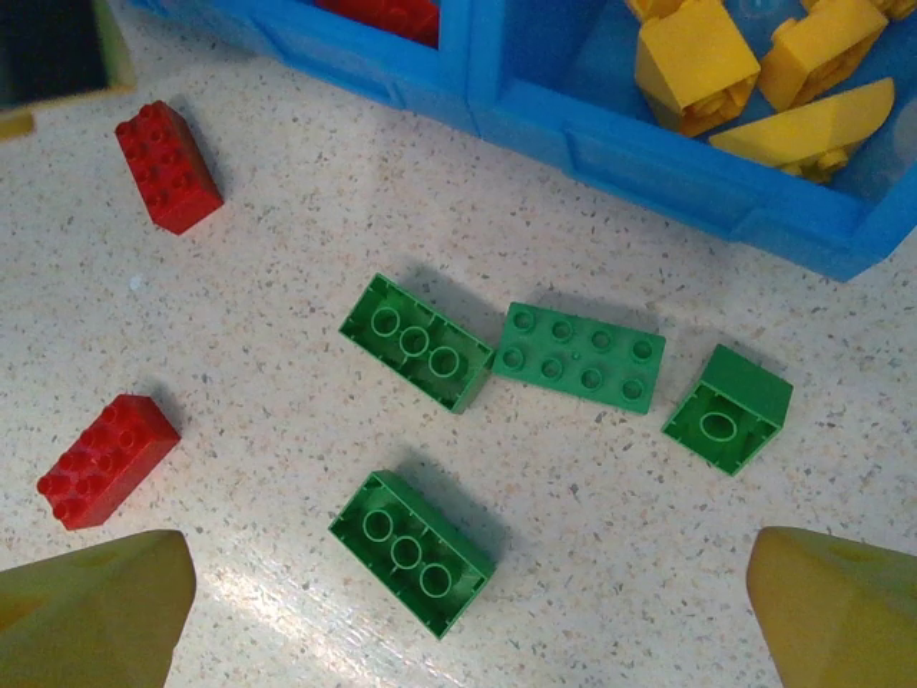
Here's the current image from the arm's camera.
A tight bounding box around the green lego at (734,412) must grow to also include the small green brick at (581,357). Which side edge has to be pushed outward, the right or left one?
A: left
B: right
A: left
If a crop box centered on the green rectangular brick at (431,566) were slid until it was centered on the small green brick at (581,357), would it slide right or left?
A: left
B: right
B: right
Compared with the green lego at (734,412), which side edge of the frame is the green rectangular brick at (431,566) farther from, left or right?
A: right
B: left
A: right
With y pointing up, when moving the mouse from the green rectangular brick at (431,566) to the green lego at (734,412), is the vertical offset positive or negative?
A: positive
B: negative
A: positive
